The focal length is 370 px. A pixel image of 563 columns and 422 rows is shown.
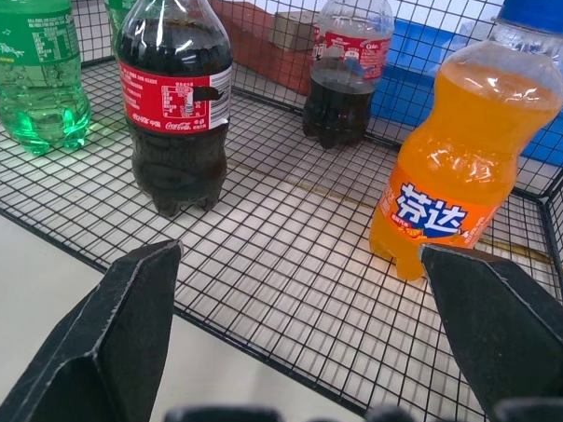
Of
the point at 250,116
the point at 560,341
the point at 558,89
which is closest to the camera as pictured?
the point at 560,341

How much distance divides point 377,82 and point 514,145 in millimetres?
185

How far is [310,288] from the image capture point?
233mm

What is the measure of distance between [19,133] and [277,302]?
23.0cm

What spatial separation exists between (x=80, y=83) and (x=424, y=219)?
26.9cm

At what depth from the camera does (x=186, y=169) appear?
230 millimetres

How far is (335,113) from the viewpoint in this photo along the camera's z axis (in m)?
0.349

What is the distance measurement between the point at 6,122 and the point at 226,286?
20.8 cm

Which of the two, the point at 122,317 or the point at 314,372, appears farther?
the point at 314,372

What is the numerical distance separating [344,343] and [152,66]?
183 mm

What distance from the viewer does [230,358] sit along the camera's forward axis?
18.8cm

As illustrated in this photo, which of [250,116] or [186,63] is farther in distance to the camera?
[250,116]

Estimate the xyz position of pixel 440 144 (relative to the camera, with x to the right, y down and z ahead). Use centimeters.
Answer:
(8.5, -3.6, 19.9)

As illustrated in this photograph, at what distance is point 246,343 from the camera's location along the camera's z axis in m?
0.193

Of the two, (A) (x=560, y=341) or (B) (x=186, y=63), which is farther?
(B) (x=186, y=63)

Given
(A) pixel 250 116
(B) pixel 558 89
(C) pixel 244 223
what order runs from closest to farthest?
(B) pixel 558 89
(C) pixel 244 223
(A) pixel 250 116

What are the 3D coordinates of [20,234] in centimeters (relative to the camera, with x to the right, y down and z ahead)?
(-16.5, 1.5, 22.6)

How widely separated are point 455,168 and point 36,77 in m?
0.275

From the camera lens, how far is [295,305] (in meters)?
0.221

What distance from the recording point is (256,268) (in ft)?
0.781

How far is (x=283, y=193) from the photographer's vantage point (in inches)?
12.01

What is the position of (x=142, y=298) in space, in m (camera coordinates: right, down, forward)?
(-0.028, 0.017, 0.072)

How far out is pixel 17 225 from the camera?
9.05 inches
